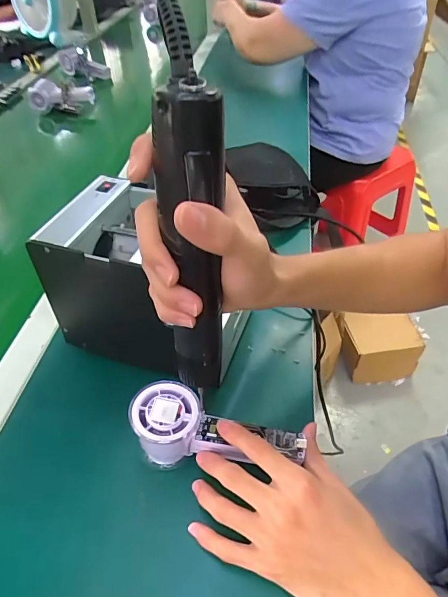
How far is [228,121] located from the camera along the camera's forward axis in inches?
46.30

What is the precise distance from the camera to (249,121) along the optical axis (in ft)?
3.973

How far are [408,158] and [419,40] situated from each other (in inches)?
12.83

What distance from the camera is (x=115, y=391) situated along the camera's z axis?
416mm

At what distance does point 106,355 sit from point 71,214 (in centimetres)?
16.5

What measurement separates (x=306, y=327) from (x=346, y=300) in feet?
0.393

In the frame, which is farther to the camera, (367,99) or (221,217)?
(367,99)

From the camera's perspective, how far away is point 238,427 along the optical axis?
331 millimetres

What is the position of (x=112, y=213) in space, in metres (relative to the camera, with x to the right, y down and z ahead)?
(-0.111, -0.083, 0.412)

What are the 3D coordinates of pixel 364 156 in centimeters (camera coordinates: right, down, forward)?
(42.7, -42.7, 127.3)

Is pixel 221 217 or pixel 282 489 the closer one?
pixel 221 217

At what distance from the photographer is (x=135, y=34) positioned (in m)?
2.407

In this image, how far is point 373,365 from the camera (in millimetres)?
1268

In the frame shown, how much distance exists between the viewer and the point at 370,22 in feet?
3.479

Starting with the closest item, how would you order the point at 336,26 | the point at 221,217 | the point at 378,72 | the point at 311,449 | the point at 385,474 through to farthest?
the point at 221,217 → the point at 311,449 → the point at 385,474 → the point at 336,26 → the point at 378,72

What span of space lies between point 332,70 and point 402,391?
0.978m

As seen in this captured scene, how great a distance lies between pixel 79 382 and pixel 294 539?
0.860 feet

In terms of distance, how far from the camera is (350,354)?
125.1 cm

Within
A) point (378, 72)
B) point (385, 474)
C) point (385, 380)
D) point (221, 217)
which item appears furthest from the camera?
point (385, 380)

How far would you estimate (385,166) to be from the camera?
1.337m

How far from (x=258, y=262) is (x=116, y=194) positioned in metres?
0.233

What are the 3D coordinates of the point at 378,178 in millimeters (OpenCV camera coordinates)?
(496, -383, 1344)

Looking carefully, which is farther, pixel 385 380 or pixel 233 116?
pixel 385 380
